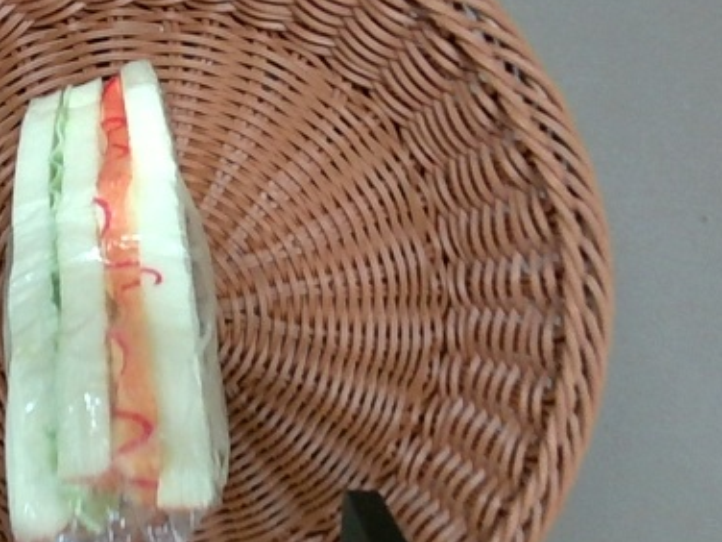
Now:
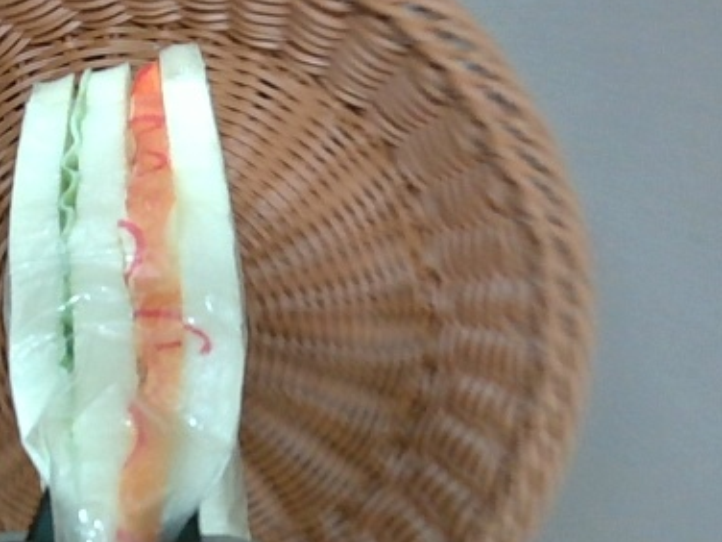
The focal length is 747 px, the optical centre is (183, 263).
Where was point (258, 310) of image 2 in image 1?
[269, 295]
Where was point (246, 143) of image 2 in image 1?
[254, 124]
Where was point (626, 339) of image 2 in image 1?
[634, 320]
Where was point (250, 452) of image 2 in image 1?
[258, 440]
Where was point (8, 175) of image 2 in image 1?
[9, 163]
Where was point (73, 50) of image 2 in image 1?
[77, 33]
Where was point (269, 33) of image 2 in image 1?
[277, 13]
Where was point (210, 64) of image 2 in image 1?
[216, 46]
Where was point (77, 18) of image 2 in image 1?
out of view
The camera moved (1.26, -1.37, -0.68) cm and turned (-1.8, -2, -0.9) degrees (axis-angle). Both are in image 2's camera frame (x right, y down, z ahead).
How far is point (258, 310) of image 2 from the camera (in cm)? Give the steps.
Same point in image 1: (269, 295)
Lens distortion: small
Corrected for the turn = (269, 295) rotated by (1.8, 2, 0.9) degrees = (295, 273)
Disparity in x = 295 - 258 = 37 px
Pixels from centre = 295 - 183 = 112 px
Depth = (focal length * move right - pixels from centre * move ahead) / disparity = (747 * 1.26 - 112 * (-0.68)) / 37 = (941.22 - (-76.16)) / 37 = 1017.38 / 37 = 27.5 cm
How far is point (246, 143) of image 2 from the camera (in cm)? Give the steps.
Same point in image 1: (254, 124)
Lens distortion: small
Corrected for the turn = (254, 124) rotated by (1.8, 2, 0.9) degrees = (283, 100)
Disparity in y = 100 - 143 = -43 px
Pixels from centre = 100 - 263 = -163 px
Depth = (focal length * move down - pixels from centre * move ahead) / disparity = (747 * (-1.37) - (-163) * (-0.68)) / (-43) = (-1023.39 - 110.84) / (-43) = -1134.23 / (-43) = 26.4 cm
